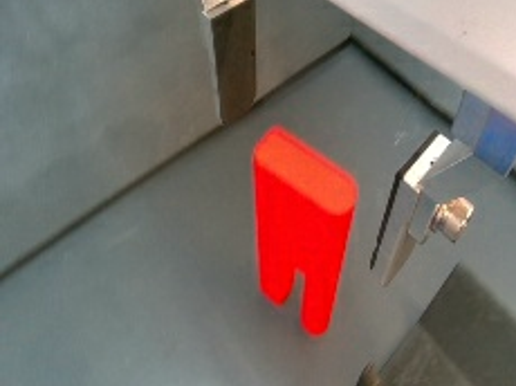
length (the tall bright red two-legged block at (306, 203))	10 cm.
viewer distance to the tall bright red two-legged block at (306, 203)	16 cm.
